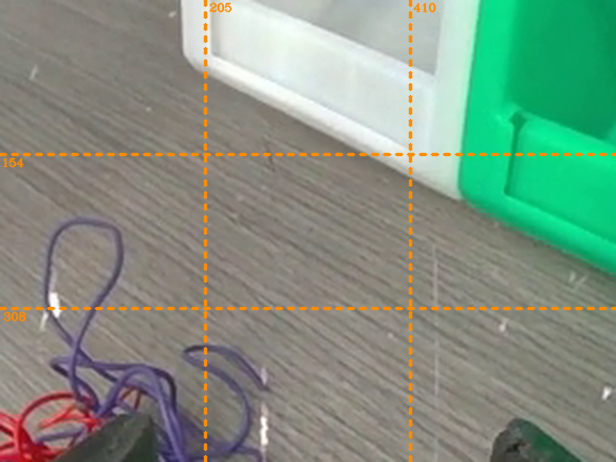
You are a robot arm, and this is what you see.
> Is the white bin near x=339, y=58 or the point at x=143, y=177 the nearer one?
the white bin near x=339, y=58
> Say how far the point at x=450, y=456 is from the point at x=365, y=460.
1.0 inches
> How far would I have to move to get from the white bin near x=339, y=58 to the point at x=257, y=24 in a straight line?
1.5 inches
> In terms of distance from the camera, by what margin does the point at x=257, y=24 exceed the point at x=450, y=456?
2.0 inches
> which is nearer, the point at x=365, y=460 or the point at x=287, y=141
the point at x=365, y=460
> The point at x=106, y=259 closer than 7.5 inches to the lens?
no
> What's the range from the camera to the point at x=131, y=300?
13.2 inches
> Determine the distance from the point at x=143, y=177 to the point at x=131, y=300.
2.0 inches
